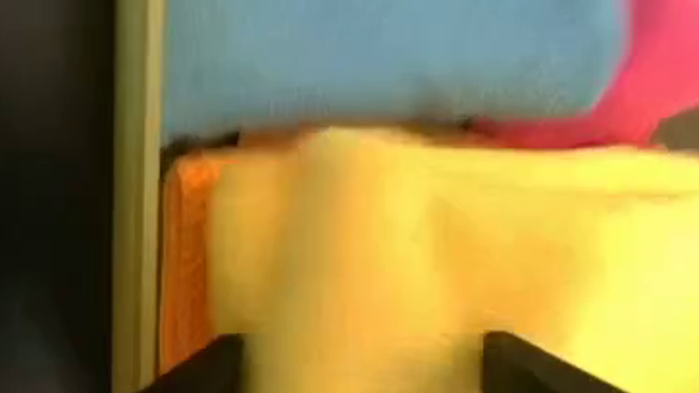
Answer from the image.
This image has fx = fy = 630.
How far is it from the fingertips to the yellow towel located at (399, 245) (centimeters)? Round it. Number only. 2
